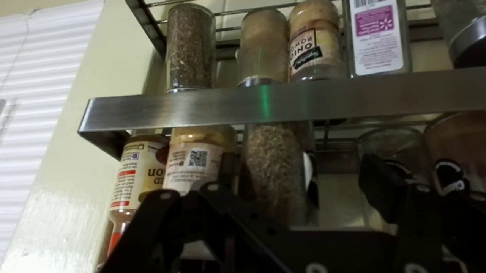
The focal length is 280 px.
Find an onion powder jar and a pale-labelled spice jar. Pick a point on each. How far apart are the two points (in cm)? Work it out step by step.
Onion powder jar: pixel (317, 41), depth ~ 21.4 cm
Pale-labelled spice jar: pixel (193, 163), depth ~ 15.7 cm
Gap in the image plane ~ 12.2 cm
Depth gap = 21.4 - 15.7 = 5.7 cm
Straight-line distance = sqrt(gap in the image plane**2 + depth gap**2) = sqrt(12.2**2 + 5.7**2) = 13.5 cm
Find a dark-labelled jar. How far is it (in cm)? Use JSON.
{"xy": [452, 167], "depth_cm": 15.7}
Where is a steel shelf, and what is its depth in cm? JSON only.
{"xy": [280, 107], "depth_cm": 15.0}
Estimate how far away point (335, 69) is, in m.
0.204
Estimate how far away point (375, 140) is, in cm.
19.3
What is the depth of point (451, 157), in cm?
16.1
